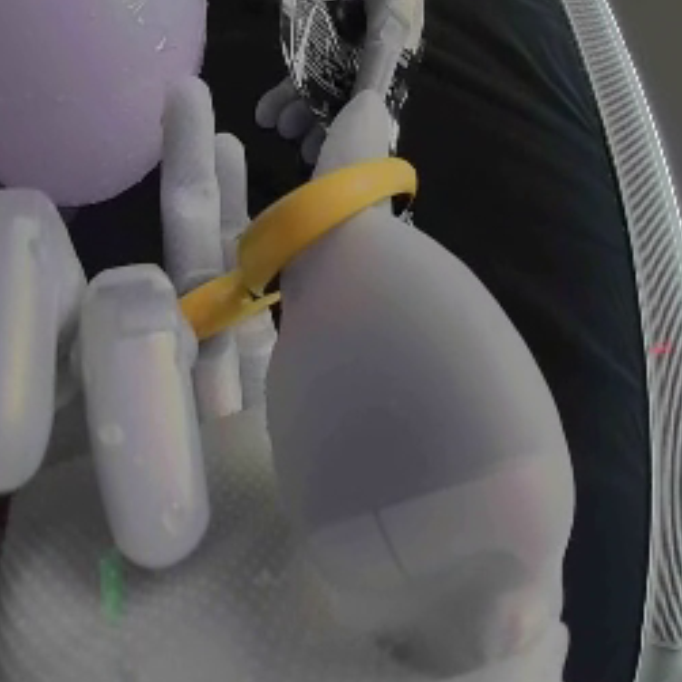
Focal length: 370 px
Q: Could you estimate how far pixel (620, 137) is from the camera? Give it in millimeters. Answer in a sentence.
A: Pixel (620, 137) sits about 1187 mm away.
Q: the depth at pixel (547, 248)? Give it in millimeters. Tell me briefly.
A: Somewhere near 1037 mm.
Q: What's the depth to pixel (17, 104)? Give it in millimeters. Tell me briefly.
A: About 100 mm.
